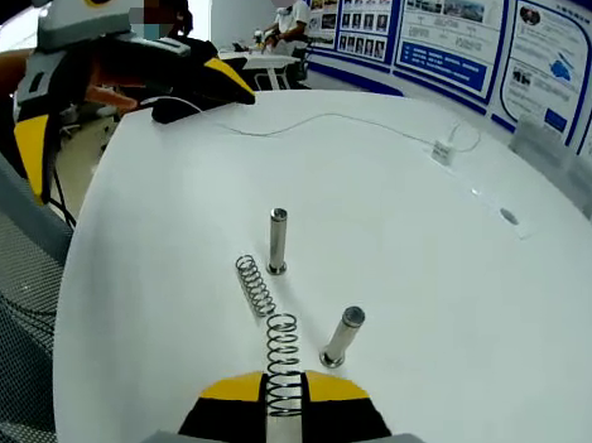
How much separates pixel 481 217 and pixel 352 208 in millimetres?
206

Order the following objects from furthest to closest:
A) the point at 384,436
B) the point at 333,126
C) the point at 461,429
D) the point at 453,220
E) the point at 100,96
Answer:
the point at 333,126
the point at 453,220
the point at 100,96
the point at 461,429
the point at 384,436

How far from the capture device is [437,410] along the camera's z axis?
0.426 ft

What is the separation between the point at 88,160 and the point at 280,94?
2612 millimetres

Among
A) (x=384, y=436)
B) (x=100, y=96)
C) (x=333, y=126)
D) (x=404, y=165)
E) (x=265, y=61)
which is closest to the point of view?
(x=384, y=436)

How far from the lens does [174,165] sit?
350mm

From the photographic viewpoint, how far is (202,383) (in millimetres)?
139

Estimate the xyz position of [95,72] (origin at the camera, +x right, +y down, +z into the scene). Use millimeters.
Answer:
(-165, -132, 151)

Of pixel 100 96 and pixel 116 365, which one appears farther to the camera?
pixel 100 96

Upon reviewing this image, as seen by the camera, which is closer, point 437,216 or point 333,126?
point 437,216

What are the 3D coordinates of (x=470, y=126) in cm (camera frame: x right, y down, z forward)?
(66.2, -37.8, 81.7)

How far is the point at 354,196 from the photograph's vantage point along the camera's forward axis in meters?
0.318

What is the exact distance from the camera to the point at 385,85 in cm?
265.6

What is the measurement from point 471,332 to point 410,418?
99 mm

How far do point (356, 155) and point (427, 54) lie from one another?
2.476m

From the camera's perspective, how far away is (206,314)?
0.180m

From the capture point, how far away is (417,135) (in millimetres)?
551

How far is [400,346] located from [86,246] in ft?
1.021

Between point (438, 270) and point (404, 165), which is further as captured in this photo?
point (404, 165)

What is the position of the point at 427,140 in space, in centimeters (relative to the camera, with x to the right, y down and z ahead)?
(29.7, -18.9, 53.7)

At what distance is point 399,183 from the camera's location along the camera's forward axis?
35.6 cm

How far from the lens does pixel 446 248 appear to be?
26.1 cm

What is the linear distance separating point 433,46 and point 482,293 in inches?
103.87
